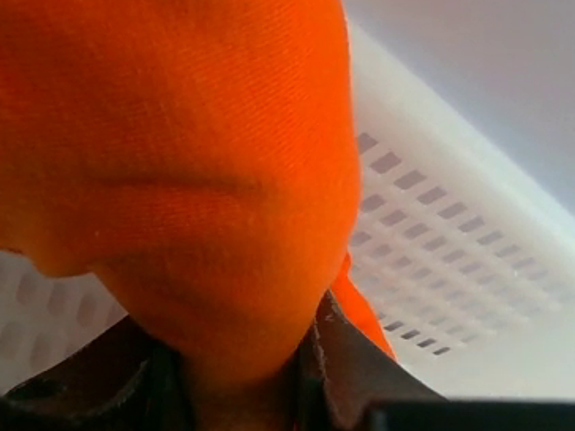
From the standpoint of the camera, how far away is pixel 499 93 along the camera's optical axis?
0.16 m

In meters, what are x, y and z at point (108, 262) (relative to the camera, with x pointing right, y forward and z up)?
(-0.025, 0.087, -0.007)

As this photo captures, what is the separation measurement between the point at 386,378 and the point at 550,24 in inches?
3.91

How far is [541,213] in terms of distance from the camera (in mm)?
193

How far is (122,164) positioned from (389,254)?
0.14 metres

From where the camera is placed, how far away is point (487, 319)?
23.7cm

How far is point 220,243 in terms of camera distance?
8.5 centimetres

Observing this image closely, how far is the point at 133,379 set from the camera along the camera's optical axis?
79mm

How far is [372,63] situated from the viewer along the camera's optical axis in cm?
14.9

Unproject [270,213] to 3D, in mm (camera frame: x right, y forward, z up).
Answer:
(-2, 85, 0)

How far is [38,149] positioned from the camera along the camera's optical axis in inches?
3.06

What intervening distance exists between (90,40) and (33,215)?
0.091ft

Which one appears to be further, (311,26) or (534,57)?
(534,57)

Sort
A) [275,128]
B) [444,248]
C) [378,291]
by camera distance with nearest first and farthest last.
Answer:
[275,128] < [444,248] < [378,291]

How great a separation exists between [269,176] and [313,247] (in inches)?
0.61

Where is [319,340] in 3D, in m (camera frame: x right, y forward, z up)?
(0.005, 0.098, -0.020)

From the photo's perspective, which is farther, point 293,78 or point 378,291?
point 378,291

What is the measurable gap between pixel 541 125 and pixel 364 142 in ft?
0.17

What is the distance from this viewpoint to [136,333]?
0.10 m

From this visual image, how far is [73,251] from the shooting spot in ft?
0.29

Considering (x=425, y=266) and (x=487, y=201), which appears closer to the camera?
(x=487, y=201)

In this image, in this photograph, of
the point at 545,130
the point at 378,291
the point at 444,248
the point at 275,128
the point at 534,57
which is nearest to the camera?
the point at 275,128

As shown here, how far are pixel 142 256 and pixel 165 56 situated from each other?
0.092ft
